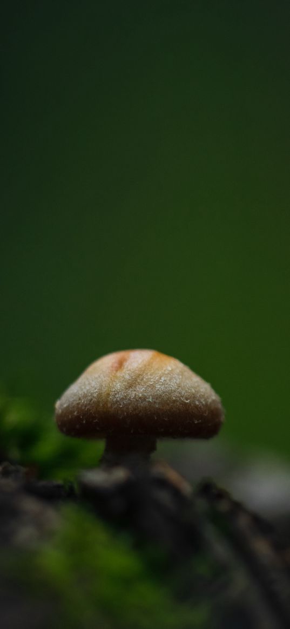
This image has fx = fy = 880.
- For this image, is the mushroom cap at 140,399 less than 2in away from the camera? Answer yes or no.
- no
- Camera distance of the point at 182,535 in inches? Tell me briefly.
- Estimated at 3.2in.
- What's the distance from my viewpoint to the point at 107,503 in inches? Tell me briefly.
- It's roughly 3.3in from the lens.
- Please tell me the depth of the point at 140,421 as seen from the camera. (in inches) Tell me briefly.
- I'd estimate 4.3in.
